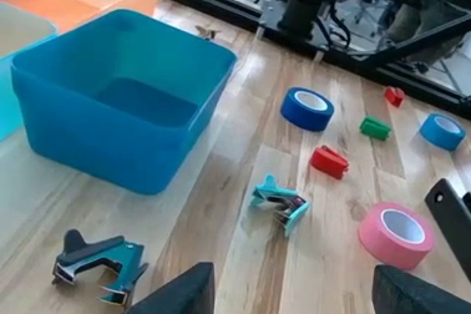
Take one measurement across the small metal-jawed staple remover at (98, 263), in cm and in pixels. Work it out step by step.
Physical size: about 4.4 cm
Edge pixels: (62, 251), (137, 278)
Apparent size = sqrt((137 - 62)^2 + (278 - 251)^2) = 80 px
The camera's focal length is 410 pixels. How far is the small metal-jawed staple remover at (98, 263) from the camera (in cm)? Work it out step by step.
Depth = focal length * physical size / apparent size = 410 * 4.4 / 80 = 22.6 cm
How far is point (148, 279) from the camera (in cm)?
25.8
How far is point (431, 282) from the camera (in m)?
0.35
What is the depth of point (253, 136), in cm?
43.4
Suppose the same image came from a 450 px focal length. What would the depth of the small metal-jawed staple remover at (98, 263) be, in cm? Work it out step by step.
Depth = focal length * physical size / apparent size = 450 * 4.4 / 80 = 24.8 cm
